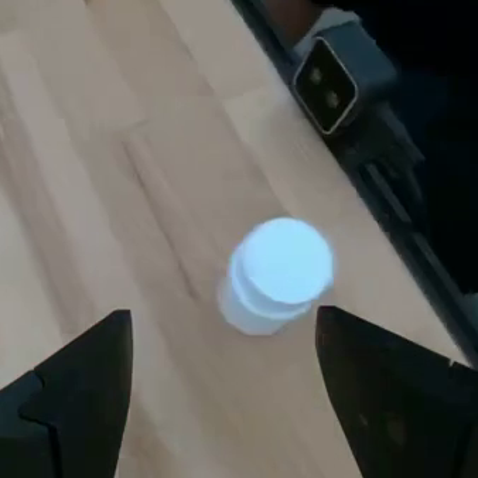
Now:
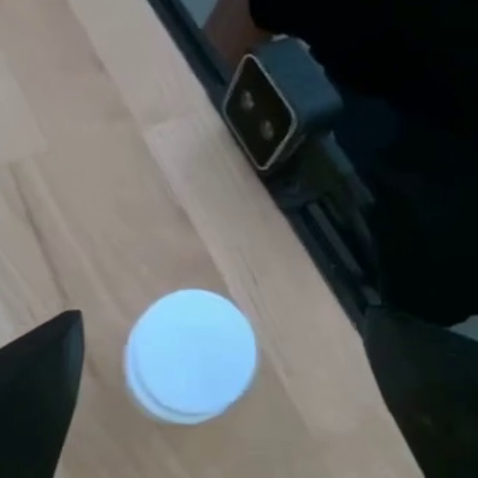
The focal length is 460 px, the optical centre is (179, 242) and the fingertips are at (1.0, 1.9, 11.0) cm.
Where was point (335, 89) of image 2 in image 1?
[392, 64]
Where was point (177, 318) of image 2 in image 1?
[272, 239]
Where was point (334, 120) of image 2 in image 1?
[390, 90]
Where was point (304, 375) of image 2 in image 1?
[362, 301]
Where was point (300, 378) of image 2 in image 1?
[357, 303]
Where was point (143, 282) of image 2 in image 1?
[230, 227]
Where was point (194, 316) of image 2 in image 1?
[284, 238]
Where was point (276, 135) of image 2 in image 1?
[340, 104]
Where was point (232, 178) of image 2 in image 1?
[300, 142]
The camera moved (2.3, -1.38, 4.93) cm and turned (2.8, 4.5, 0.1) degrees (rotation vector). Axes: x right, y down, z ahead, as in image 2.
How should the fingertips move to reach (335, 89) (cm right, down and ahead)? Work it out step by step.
Match in image 1: (392, 64)
Lens distortion: small, but the shift is too small to rely on once the turn is undone
Depth by eye ≈ 18.0 cm
Right of the camera = (x - centre x) × depth / focal length = (335 - 179) × 18.0 / 460 = 6.1 cm
Down from the camera = (y - centre y) × depth / focal length = (89 - 242) × 18.0 / 460 = -6.0 cm
Offset = (right, down, depth) - fingertips = (6.1, -6.0, 18.0) - (1.0, 1.9, 11.0) = (5.1, -7.9, 7.0) cm
Between the fingers? no
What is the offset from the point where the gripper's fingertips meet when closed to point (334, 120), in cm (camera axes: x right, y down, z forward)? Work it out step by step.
Match in image 1: (390, 90)
Lens distortion: small, but the shift is too small to rely on once the turn is undone
Depth by eye ≈ 18.0 cm
Right of the camera = (x - centre x) × depth / focal length = (334 - 179) × 18.0 / 460 = 6.1 cm
Down from the camera = (y - centre y) × depth / focal length = (120 - 242) × 18.0 / 460 = -4.8 cm
Offset = (right, down, depth) - fingertips = (6.1, -4.8, 18.0) - (1.0, 1.9, 11.0) = (5.1, -6.7, 7.0) cm
Between the fingers? no
